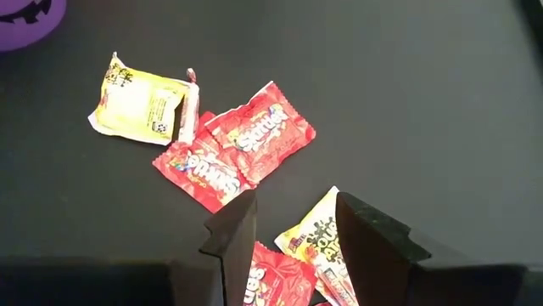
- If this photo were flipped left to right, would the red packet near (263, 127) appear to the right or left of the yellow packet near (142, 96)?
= left
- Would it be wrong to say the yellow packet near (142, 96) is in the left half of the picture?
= no
